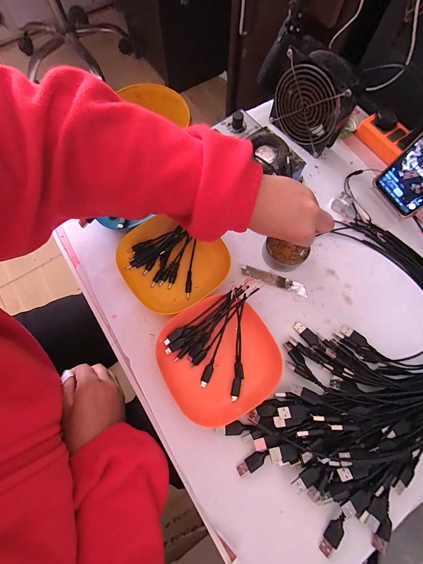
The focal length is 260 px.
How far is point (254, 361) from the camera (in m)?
0.308
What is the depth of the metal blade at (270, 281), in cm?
37.6
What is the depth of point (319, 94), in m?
0.382
